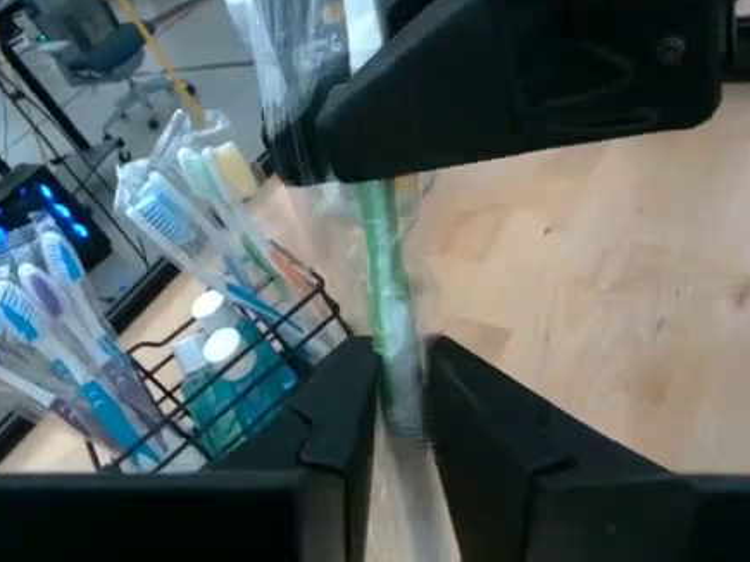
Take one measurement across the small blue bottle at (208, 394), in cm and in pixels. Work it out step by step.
Real size ~ 2.5 cm
Edge pixels: (189, 402), (230, 386)
Size in the image = sqrt((230 - 189)**2 + (402 - 386)**2) = 44 px
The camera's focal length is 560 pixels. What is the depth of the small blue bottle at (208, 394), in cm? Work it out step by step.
Depth = focal length * real size / size in the image = 560 * 2.5 / 44 = 31.8 cm
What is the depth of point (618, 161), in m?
0.434
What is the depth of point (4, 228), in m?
2.239
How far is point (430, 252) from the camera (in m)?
0.445
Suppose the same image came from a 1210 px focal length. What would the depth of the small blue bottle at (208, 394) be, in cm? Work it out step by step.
Depth = focal length * real size / size in the image = 1210 * 2.5 / 44 = 68.8 cm
